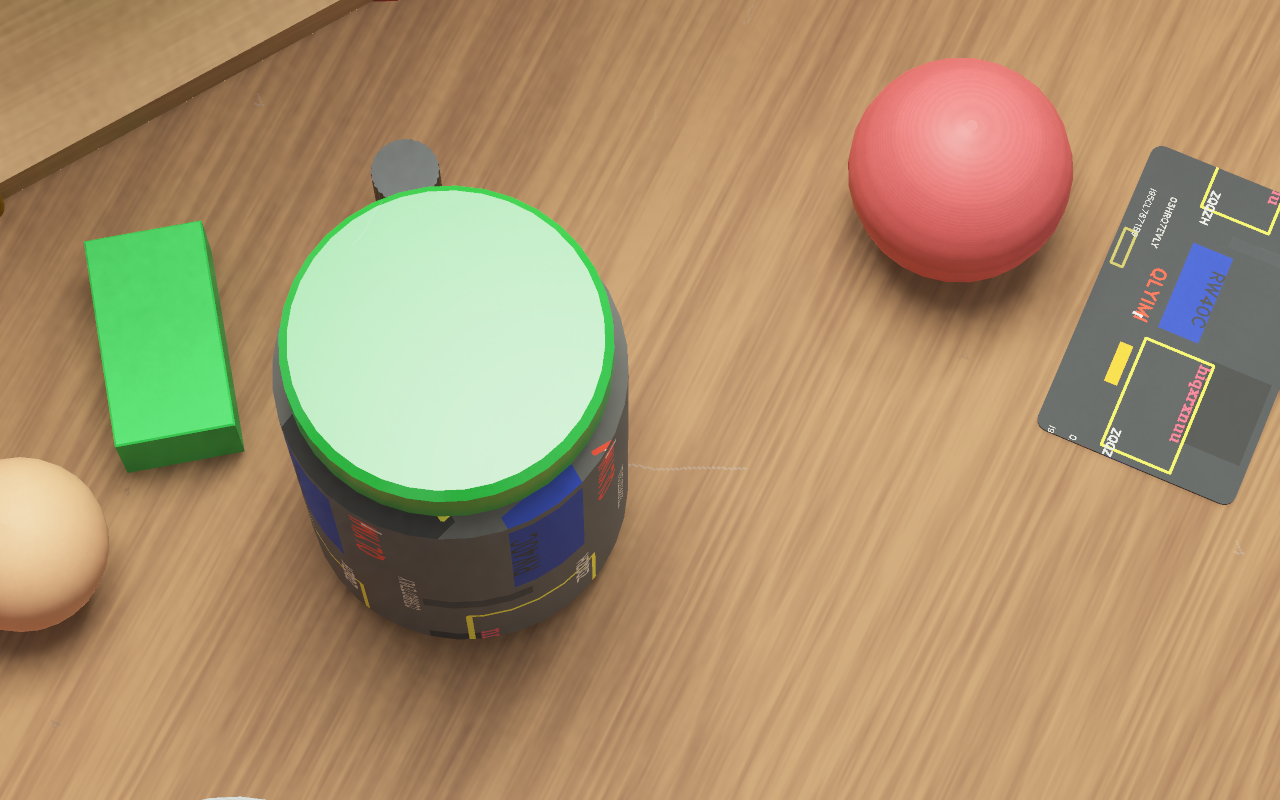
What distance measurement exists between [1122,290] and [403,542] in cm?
22.0

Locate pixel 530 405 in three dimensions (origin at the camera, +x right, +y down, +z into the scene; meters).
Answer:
(-0.024, 0.001, 0.704)

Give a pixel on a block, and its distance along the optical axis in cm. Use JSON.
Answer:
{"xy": [163, 347], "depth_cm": 80.7}

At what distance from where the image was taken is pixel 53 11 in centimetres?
84.9

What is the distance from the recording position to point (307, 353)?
27.87 inches

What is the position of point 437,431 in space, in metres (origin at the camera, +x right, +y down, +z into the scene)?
(-0.044, 0.007, 0.702)

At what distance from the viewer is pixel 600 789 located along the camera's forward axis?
79.5 cm

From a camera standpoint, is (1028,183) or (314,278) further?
(1028,183)

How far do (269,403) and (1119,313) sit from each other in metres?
0.220

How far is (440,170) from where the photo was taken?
0.847 meters

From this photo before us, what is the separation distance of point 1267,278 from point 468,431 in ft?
0.803

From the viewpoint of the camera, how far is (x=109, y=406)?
802 millimetres

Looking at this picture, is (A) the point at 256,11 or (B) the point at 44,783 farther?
(A) the point at 256,11

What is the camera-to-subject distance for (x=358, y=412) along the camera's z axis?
0.704m

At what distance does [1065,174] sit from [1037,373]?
0.056 meters

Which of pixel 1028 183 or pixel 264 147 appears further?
pixel 264 147

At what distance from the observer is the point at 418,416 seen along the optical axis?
703 millimetres

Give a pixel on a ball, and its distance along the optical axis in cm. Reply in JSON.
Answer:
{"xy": [960, 169], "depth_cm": 78.9}

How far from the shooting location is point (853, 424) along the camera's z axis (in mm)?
825
